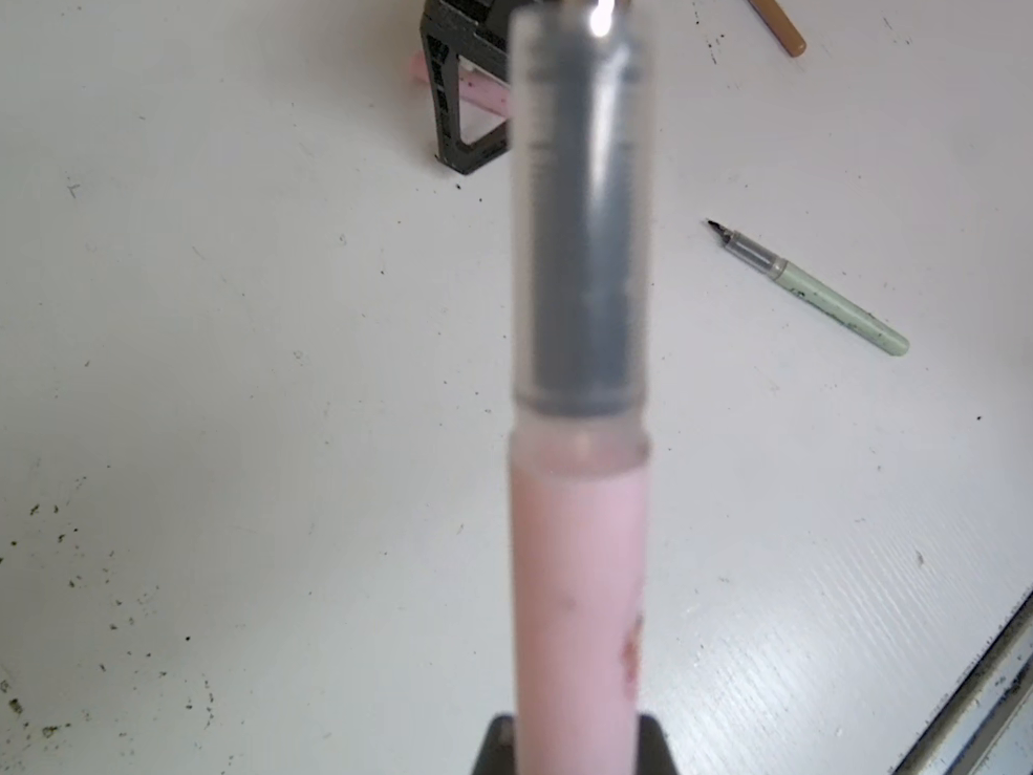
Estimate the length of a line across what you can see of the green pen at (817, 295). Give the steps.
True size ≈ 12.5 cm
Edges: (707, 223), (906, 353)
Apparent size = √((906 − 707)² + (353 − 223)²) = 238 px
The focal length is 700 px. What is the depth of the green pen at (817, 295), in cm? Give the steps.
Distance = focal length × true size / apparent size = 700 × 12.5 / 238 = 36.8 cm
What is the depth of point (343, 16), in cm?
35.4
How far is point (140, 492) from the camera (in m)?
0.264
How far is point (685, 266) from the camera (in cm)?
36.1
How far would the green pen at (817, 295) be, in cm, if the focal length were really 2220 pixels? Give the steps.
Distance = focal length × true size / apparent size = 2220 × 12.5 / 238 = 116.6 cm
